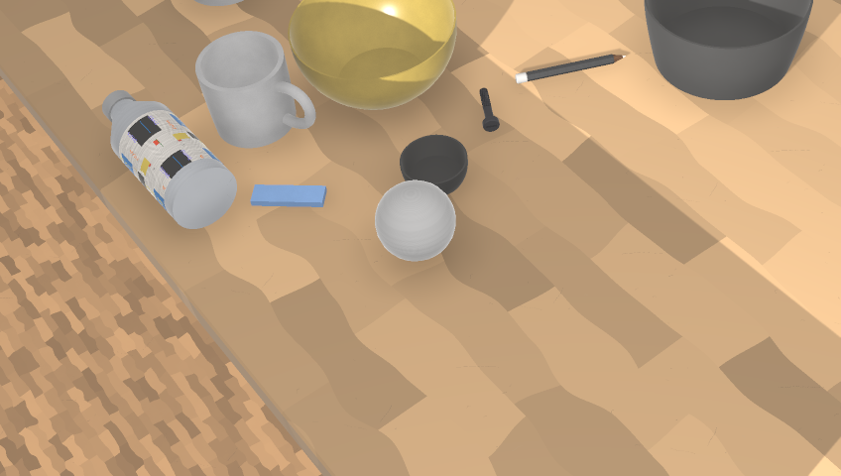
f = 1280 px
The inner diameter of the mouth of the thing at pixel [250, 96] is 7.1 cm.
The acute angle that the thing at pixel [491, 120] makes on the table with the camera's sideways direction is 83°.
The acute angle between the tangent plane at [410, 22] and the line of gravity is 37°.
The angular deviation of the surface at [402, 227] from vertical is 39°.
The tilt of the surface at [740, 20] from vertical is 90°.
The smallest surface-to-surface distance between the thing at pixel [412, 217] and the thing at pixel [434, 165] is 1.8 cm.
